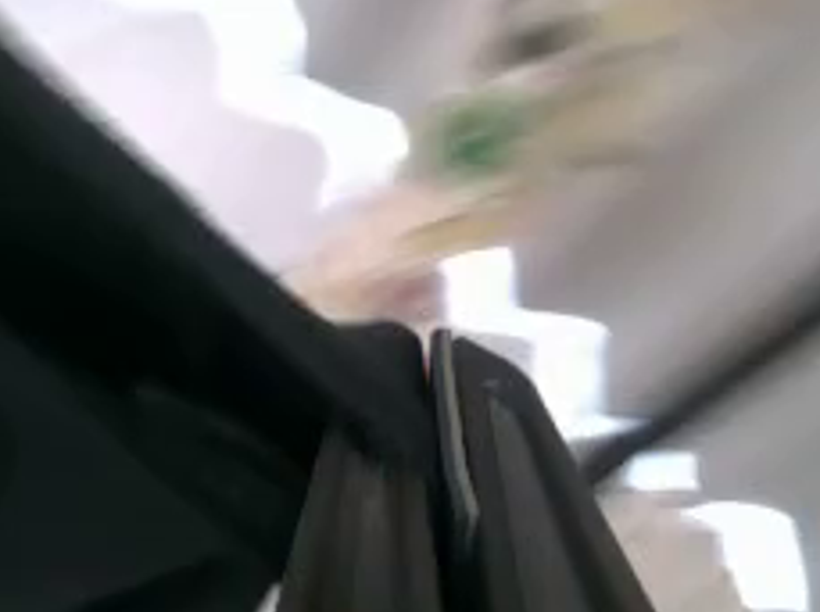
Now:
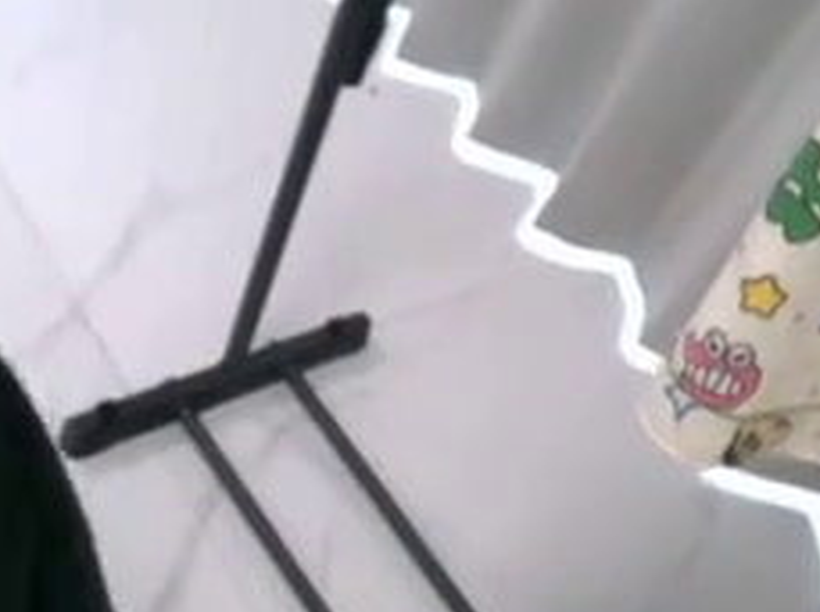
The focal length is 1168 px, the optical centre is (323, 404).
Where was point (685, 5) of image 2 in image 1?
out of view
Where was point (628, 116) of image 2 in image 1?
out of view
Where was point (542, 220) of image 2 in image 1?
out of view
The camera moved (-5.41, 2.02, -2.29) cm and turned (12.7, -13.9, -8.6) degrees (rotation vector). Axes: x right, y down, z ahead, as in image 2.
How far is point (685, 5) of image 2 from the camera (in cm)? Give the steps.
In image 1: out of view, so can't triangulate
Depth by eye ≈ 136.6 cm
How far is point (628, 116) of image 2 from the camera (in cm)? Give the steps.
In image 1: out of view, so can't triangulate
Depth by eye ≈ 148.3 cm
